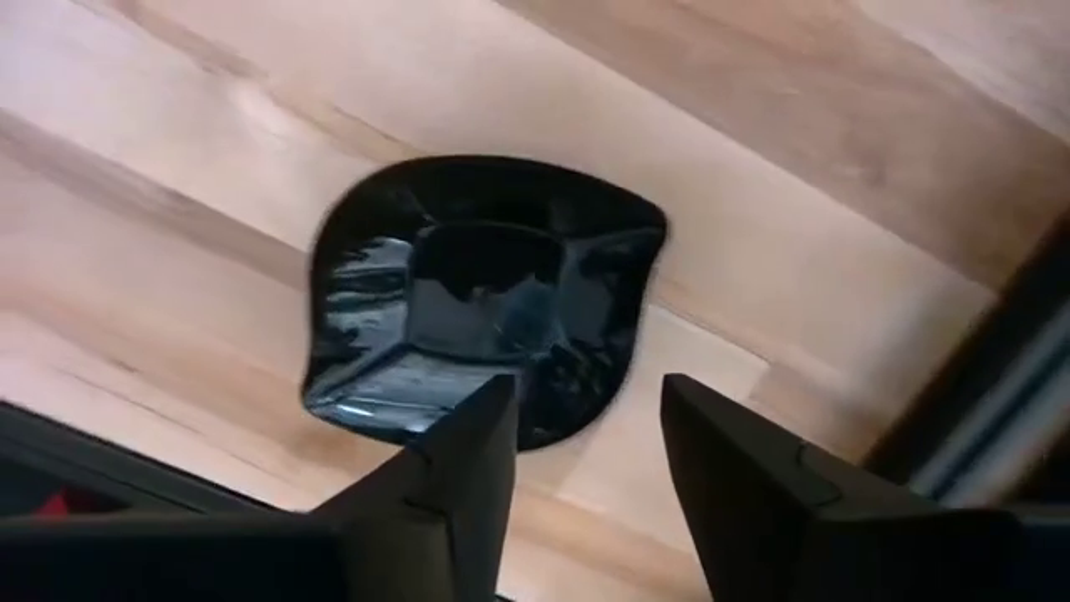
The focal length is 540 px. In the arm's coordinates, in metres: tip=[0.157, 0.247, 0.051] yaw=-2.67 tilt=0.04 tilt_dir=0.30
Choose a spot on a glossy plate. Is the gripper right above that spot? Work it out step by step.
Glossy plate: at (485, 256)
Where the gripper would land: (589, 296)
Gap right in the picture ≈ -0.030 m
Gap up in the picture ≈ 0.013 m
Picture right, in the arm's axes = (cos(yaw), sin(yaw)) = (cos(-2.67), sin(-2.67)) = (-0.891, -0.454)
Picture up, in the arm's axes = (-sin(yaw), cos(yaw)) = (0.454, -0.891)
Move = gap right × picture right + gap up × picture up = -0.030 × (-0.891, -0.454) + 0.013 × (0.454, -0.891) = (0.033, 0.002) m
Target = tip + move = (0.157, 0.247) + (0.033, 0.002) = (0.190, 0.249) m
Length of the move = √(0.033² + 0.002²) = 0.033 m
Lined up (within 0.02 m)? 0.033 ≥ 0.02, so no
